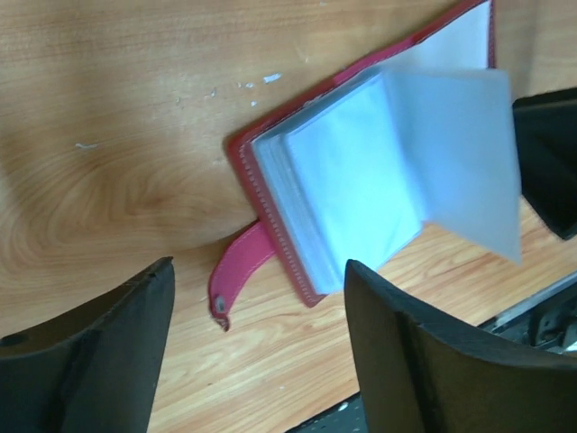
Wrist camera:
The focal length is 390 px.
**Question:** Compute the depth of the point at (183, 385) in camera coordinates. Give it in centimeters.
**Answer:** ~19.3 centimeters

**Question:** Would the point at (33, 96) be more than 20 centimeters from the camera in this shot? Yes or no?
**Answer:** no

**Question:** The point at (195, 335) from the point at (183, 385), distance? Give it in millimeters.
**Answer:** ~30 millimeters

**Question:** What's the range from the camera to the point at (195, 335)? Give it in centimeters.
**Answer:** ~18.7 centimeters

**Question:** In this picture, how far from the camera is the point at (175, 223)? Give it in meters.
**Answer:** ~0.163 meters

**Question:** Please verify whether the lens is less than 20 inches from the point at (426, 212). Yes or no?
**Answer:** yes

